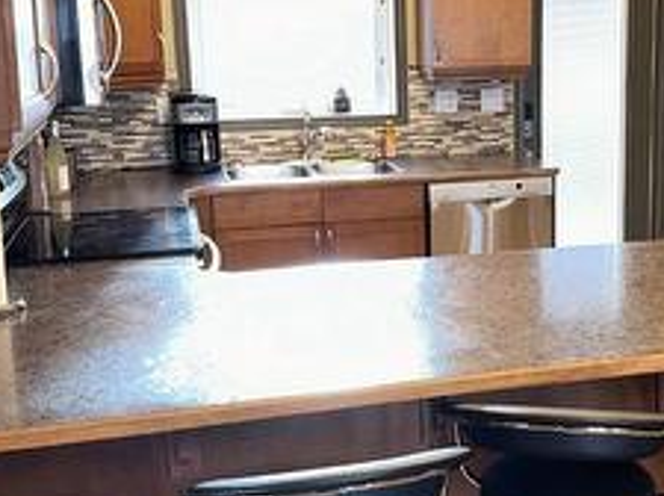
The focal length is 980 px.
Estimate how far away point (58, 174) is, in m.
3.938
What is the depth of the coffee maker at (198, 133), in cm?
450.8
